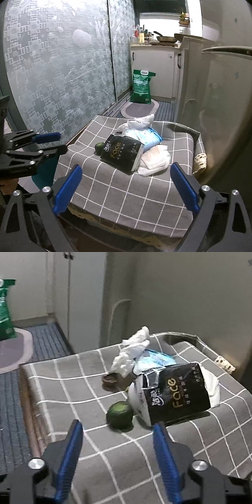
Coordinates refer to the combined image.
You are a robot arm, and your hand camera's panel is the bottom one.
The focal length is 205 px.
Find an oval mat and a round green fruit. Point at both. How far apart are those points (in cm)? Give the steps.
Oval mat: at (2, 353), depth ≈ 106.9 cm
Round green fruit: at (119, 415), depth ≈ 19.6 cm
Offset across the image ≈ 69.4 cm
Depth offset = 106.9 - 19.6 = 87.3 cm
Straight-line distance = √(offset across the image² + depth offset²) = √(69.4² + 87.3²) = 111.5 cm
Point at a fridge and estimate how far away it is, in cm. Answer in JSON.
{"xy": [212, 263], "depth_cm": 30.0}
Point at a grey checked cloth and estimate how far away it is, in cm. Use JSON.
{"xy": [139, 473], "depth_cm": 15.2}
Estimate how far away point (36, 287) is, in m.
1.239
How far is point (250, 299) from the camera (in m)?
0.258
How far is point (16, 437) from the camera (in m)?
0.653
